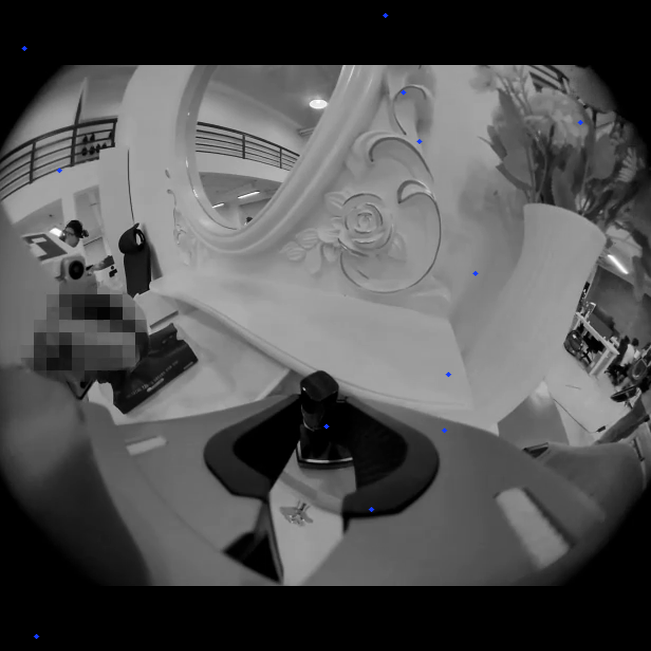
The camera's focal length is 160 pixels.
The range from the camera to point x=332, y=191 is 15.2 cm.
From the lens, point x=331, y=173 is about 13.6 cm away.
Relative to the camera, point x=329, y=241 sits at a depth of 18.9 cm.
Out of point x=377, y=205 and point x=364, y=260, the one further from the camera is point x=364, y=260.
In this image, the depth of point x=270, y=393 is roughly 13.3 cm.
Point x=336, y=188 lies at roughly 14.8 cm from the camera.
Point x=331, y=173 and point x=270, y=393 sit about 23.8 cm from each other.
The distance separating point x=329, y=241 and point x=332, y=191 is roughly 6.2 cm.
